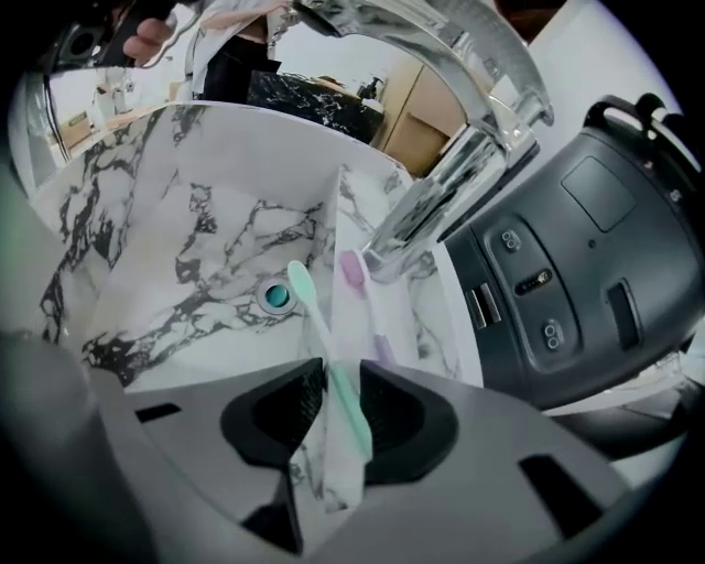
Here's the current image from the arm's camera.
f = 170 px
Q1. distance the drain at <275, 294> and the chrome faucet at <463, 153>
A1. Measured point to point, the drain at <275, 294> and the chrome faucet at <463, 153> are 251 mm apart.

Q2. Could you estimate how far the drain at <275, 294> is from the camera?
A2. The camera is separated from the drain at <275, 294> by 234 mm.

Q3. Distance from the pink toothbrush at <353, 267> to the sink counter at <424, 325>?
A3. In the real scene, the sink counter at <424, 325> and the pink toothbrush at <353, 267> are separated by 76 mm, point to point.

